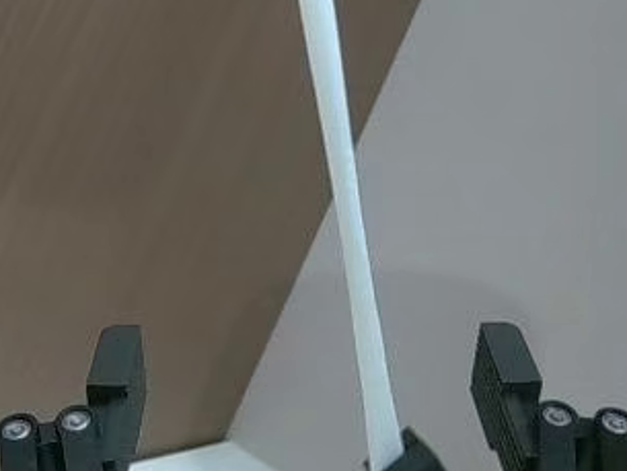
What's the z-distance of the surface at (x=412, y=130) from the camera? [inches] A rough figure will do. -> Roughly 28 inches
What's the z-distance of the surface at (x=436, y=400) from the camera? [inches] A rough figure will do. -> Roughly 27 inches
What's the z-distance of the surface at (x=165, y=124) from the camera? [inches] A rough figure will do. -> Roughly 19 inches
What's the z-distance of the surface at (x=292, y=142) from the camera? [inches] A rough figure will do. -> Roughly 24 inches
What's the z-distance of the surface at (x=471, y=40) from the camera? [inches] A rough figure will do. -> Roughly 27 inches
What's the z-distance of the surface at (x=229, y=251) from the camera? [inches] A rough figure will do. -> Roughly 24 inches
